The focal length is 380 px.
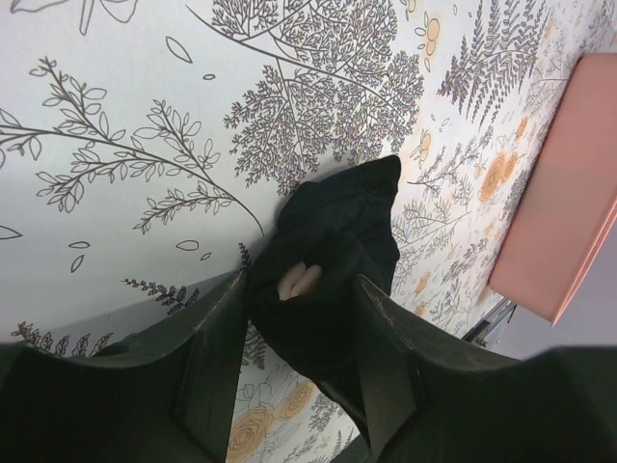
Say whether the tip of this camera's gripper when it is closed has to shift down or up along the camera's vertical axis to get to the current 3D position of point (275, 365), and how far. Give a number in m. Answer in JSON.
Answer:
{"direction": "down", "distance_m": 0.049}

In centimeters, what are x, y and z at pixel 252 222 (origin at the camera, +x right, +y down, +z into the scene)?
(-1.9, -0.5, 14.4)

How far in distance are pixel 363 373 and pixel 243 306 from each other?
0.164 feet

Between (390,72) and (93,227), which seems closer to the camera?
(93,227)

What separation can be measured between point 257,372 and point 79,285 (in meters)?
0.106

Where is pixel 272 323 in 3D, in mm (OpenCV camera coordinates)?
(-11, 34, 144)

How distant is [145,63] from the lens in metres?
0.095

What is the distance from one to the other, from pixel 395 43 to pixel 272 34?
71 millimetres

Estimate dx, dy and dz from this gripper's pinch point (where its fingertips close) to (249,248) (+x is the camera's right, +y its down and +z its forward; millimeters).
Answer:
(-19, -13, -1)

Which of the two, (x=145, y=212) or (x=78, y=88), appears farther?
(x=145, y=212)

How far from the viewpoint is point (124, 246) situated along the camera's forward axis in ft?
0.363

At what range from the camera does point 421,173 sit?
23.0 centimetres

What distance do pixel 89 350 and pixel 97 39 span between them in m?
0.088

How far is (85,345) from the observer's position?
114mm

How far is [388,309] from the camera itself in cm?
10.3

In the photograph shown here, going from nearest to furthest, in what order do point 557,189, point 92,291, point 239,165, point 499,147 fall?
point 92,291 < point 239,165 < point 499,147 < point 557,189

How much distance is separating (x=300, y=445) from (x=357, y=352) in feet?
0.560

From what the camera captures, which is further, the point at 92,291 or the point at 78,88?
the point at 92,291

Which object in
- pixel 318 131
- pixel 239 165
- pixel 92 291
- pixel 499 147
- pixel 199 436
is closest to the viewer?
pixel 199 436

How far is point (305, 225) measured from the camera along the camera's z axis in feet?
0.492

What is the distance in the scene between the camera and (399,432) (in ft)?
0.246

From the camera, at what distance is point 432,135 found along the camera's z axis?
22.1 cm

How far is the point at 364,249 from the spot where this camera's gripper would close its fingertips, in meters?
0.031

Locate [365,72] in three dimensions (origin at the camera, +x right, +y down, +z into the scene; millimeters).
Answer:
(27, -68, 157)

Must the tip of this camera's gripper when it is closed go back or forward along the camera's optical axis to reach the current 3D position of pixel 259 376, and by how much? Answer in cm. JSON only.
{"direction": "forward", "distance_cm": 4.0}

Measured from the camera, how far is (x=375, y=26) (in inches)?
5.92

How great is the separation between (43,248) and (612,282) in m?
0.806
